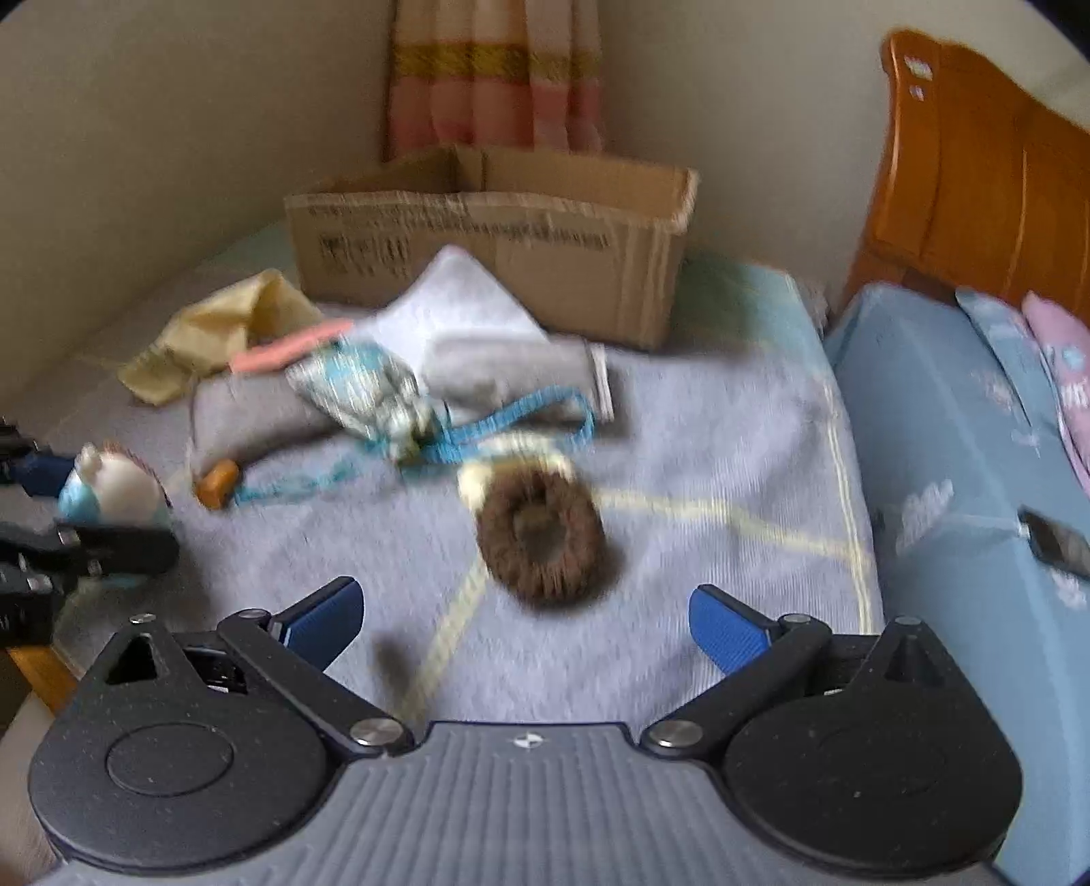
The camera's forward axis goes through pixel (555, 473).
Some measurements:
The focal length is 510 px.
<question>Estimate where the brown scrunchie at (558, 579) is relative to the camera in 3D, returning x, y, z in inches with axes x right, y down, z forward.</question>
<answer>[0.3, 1.3, 6.0]</answer>
